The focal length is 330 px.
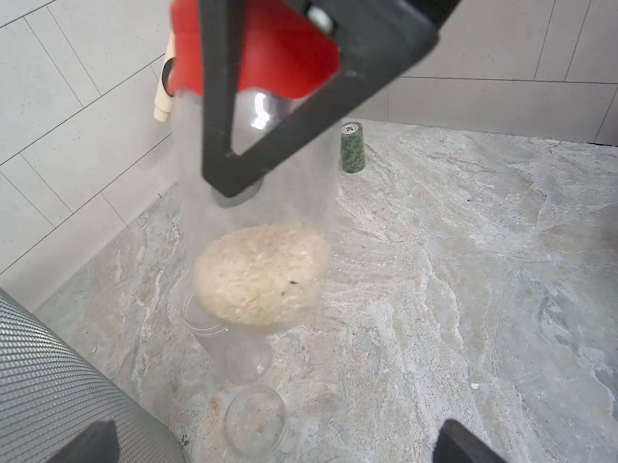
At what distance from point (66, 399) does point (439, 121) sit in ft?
2.279

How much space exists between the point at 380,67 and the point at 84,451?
0.370 feet

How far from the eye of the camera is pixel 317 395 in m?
0.344

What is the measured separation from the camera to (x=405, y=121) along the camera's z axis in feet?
2.314

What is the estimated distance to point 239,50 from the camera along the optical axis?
10.6 cm

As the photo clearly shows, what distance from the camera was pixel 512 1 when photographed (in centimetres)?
51.6

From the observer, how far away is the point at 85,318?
0.467 metres

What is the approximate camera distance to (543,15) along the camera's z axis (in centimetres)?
50.9

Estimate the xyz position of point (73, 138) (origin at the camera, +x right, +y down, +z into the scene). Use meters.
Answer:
(-0.398, -0.147, 0.529)

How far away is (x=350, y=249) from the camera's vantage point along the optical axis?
0.462 m

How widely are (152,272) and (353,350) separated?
1.089 ft

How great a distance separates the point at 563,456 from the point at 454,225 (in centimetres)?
24.7

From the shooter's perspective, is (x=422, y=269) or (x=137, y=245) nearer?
(x=422, y=269)

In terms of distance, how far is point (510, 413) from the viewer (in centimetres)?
31.0

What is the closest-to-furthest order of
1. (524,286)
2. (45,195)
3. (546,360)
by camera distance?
(546,360) → (524,286) → (45,195)

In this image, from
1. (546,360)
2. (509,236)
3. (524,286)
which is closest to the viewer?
(546,360)

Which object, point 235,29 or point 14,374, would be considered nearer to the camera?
point 235,29

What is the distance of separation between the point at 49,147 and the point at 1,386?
1.692 ft

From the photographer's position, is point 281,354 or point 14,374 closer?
point 14,374

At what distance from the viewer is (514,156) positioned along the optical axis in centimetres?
52.1

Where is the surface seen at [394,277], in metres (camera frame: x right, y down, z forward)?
(0.102, 0.054, 0.422)

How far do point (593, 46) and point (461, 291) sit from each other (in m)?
0.384

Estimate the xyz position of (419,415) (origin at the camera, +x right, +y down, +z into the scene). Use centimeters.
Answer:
(10.1, 16.1, 31.8)
